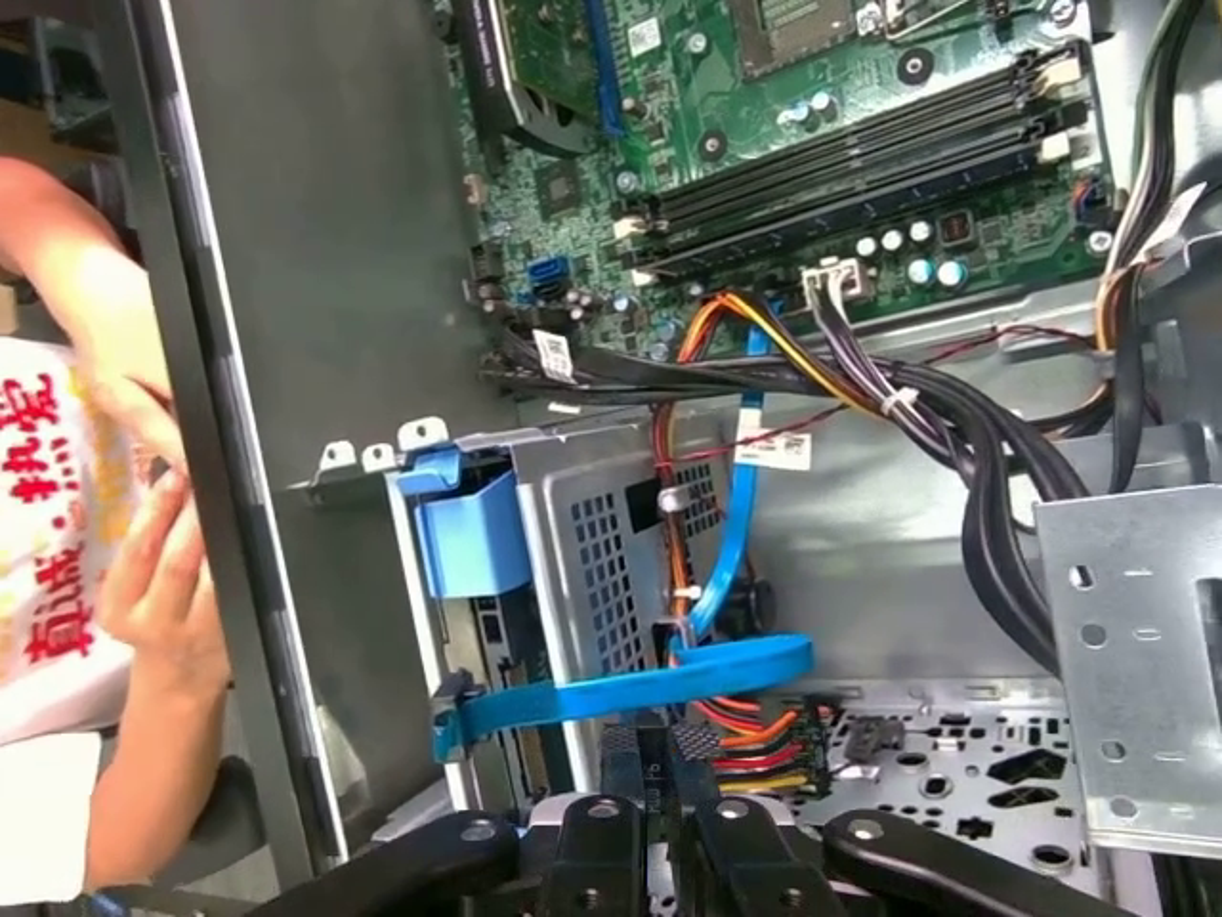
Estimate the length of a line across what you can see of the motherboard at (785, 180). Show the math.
Physical size ~ 25.2 cm
Endpoints: (464, 180), (1110, 180)
Size in pixels = 1110 - 464 = 646 px
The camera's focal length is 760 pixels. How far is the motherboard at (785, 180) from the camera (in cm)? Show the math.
Depth = focal length * physical size / size in pixels = 760 * 25.2 / 646 = 29.6 cm
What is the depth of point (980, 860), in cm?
9.7
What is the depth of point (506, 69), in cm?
25.5
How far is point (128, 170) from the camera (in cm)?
22.1
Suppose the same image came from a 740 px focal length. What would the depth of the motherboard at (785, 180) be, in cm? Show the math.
Depth = focal length * physical size / size in pixels = 740 * 25.2 / 646 = 28.9 cm
